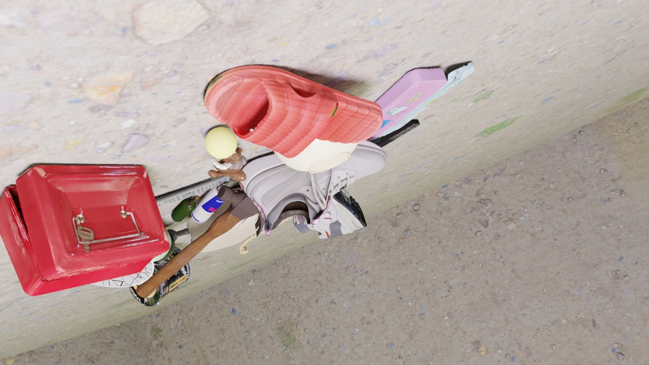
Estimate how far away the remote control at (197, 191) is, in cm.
78.7
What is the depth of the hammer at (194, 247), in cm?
86.6
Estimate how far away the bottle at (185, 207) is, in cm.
85.6
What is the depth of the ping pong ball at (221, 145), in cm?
59.0
